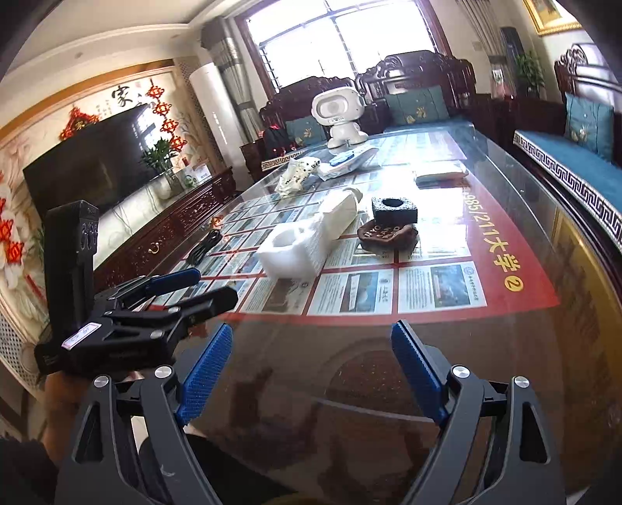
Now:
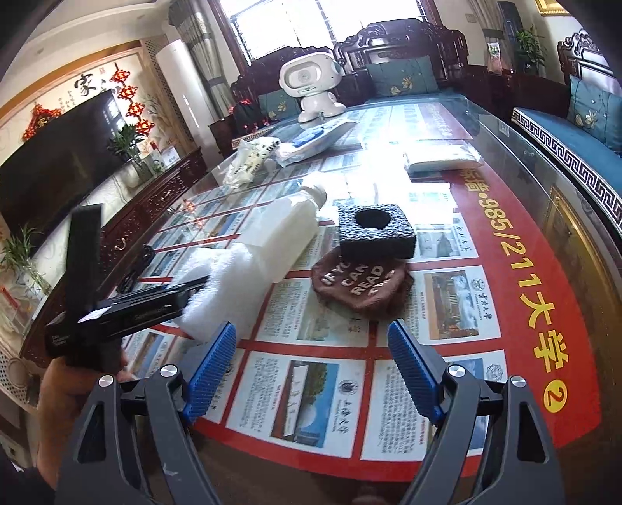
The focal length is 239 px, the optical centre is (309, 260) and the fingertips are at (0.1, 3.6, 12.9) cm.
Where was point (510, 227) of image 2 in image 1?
[492, 225]
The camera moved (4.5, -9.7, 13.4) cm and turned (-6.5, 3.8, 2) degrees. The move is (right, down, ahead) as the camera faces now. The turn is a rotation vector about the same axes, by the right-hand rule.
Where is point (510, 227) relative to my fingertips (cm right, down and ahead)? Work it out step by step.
In image 1: (492, 225)
Lens distortion: too large to triangulate
Depth ≈ 18.9 cm
Right of the camera ≈ 21.7 cm
Down from the camera ≈ -3.6 cm
Offset = (right, down, depth) - fingertips = (21.7, -3.6, 18.9) - (0.1, 3.6, 12.9) = (21.6, -7.2, 6.0) cm
Between the fingers? no
